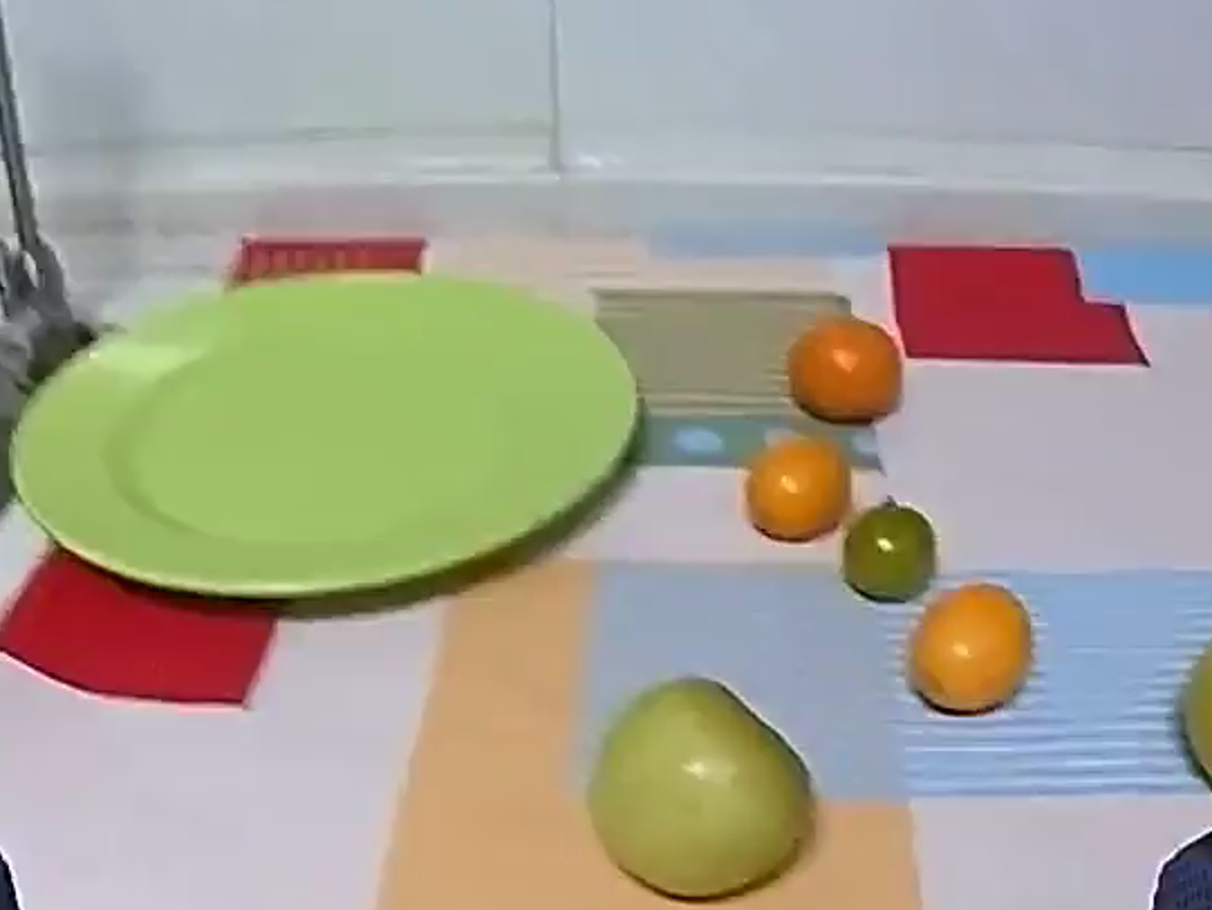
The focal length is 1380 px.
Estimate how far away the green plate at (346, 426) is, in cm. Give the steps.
Physical size: about 21.9 cm
Edge pixels: (12, 460), (637, 408)
Apparent size = sqrt((637 - 12)^2 + (460 - 408)^2) = 627 px
Distance from the camera = focal length * physical size / apparent size = 1380 * 21.9 / 627 = 48.2 cm
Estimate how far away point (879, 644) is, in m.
0.39
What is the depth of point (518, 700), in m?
0.37
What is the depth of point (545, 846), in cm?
32.4
